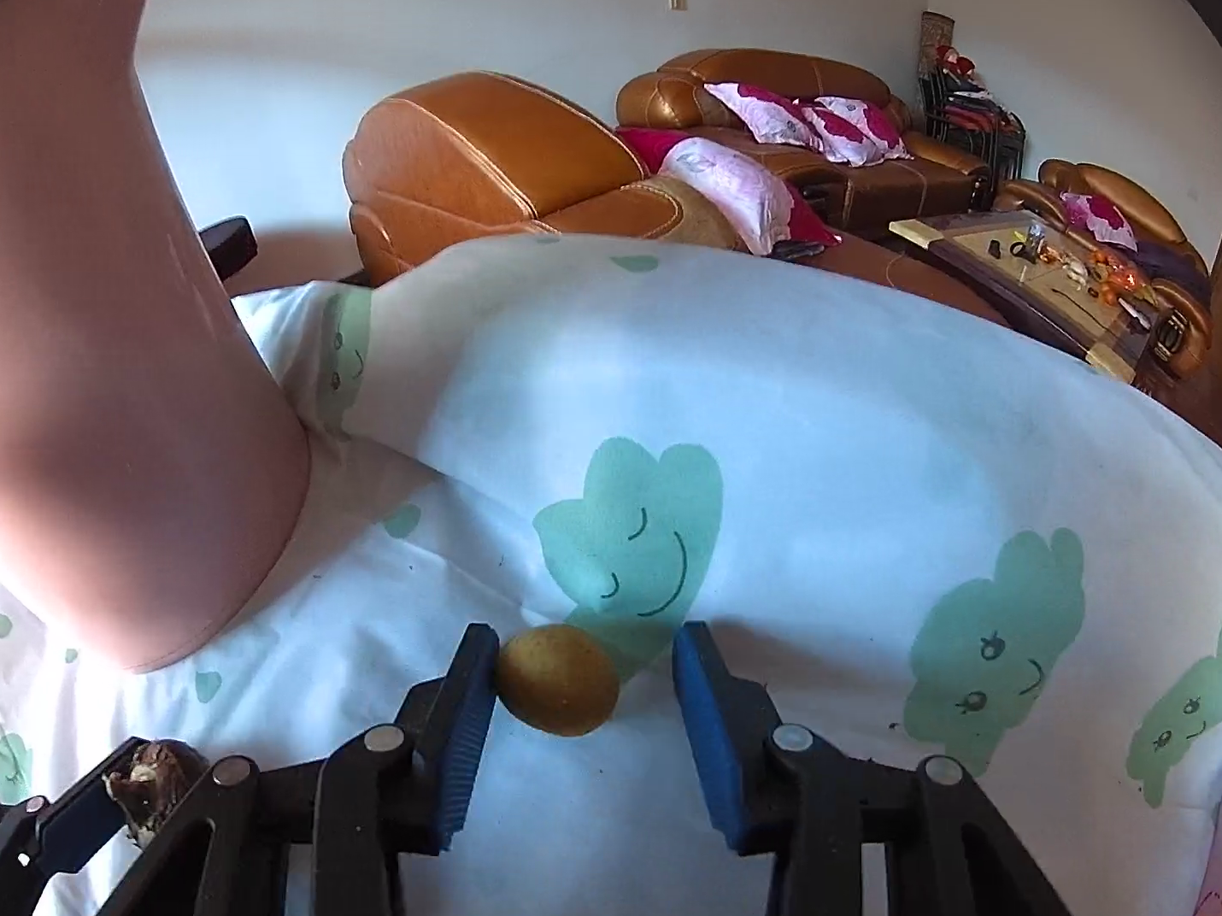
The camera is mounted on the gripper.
**Turn this picture upside down. Is the pink jug then on the left or right of the small brownish-green round fruit near (555, 678)?**
right

**In which direction, leftward or rightward from the camera, would a sideways sweep of the pink jug bring it into contact with the small brownish-green round fruit near (555, 678)?**
rightward

